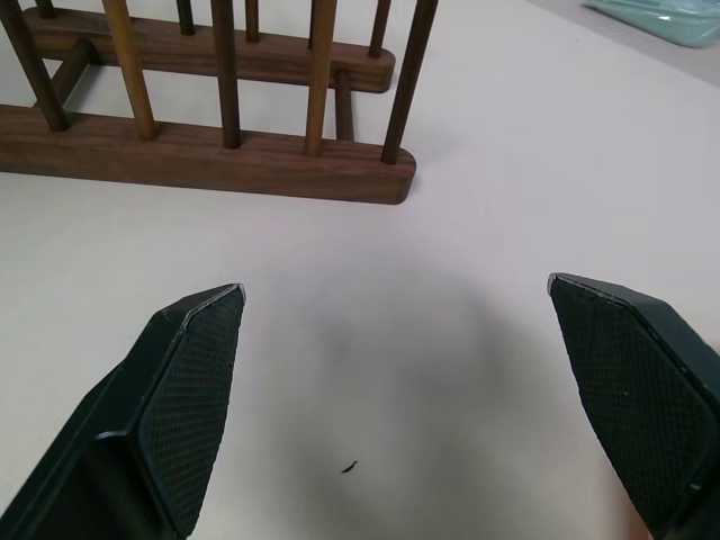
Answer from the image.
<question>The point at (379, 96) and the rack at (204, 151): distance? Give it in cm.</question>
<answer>12.9 centimetres</answer>
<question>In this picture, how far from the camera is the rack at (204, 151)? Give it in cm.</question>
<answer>19.3 centimetres</answer>
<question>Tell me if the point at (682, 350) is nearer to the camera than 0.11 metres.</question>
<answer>yes</answer>
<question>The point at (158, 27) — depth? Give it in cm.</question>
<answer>25.8 centimetres</answer>
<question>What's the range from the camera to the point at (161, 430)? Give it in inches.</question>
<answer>2.4 inches</answer>
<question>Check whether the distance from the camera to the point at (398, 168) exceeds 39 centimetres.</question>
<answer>no</answer>
